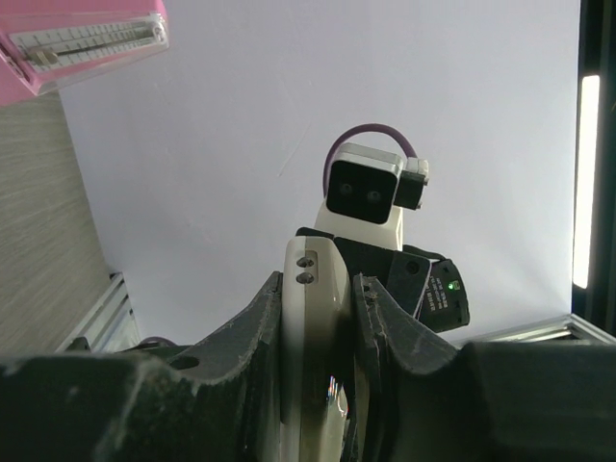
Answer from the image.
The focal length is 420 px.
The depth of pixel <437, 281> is 31 centimetres.
